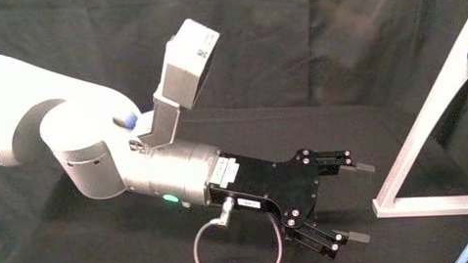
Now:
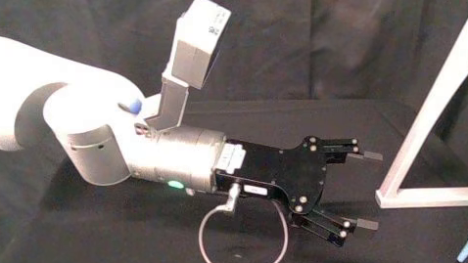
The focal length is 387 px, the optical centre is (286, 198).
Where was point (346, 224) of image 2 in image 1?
[337, 237]
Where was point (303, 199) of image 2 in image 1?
[295, 213]
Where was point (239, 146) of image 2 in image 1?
[232, 160]
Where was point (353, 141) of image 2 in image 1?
[346, 153]
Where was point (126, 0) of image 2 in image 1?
[126, 11]
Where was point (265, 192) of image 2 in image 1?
[259, 205]
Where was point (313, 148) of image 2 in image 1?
[306, 160]
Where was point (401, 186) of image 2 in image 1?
[398, 195]
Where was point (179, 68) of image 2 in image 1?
[169, 90]
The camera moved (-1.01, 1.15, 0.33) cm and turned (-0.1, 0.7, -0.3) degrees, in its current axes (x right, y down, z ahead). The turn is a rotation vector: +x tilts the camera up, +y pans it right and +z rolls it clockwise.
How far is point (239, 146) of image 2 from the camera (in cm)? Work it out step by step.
Same point in image 1: (232, 160)
Lens distortion: small
With the camera's turn undone = (232, 160) rotated by (0.1, -0.7, 0.3) degrees = (227, 159)
Parallax in y = 159 − 146 = 13 px
Pixels from centre = 159 − 198 = -39 px
Depth = (focal length × move down − pixels from centre × move ahead) ÷ parallax = (387 × 1.15 − (-39) × 0.33) ÷ 13 = (445.05 − (-12.87)) ÷ 13 = 457.92 ÷ 13 = 35.2 cm
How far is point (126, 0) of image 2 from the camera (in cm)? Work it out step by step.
Same point in image 1: (126, 11)
Lens distortion: small
With the camera's turn undone = (126, 11) rotated by (0.1, -0.7, 0.3) degrees = (121, 8)
Parallax in y = 8 − 0 = 8 px, too small to triangulate
Depth ≈ 63.8 cm
